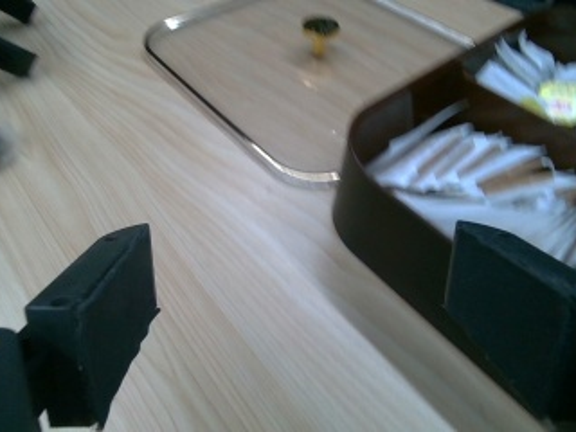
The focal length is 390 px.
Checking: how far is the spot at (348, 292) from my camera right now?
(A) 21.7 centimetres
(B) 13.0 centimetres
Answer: A
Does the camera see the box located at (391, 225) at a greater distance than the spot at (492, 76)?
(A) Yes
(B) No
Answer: B
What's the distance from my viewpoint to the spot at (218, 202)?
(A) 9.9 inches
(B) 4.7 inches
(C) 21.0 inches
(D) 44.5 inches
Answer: A
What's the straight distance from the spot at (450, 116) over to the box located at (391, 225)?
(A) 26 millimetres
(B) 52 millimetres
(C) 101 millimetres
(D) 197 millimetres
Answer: C
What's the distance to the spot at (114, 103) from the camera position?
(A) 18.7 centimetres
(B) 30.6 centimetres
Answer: B
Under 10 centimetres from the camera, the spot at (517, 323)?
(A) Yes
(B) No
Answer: A
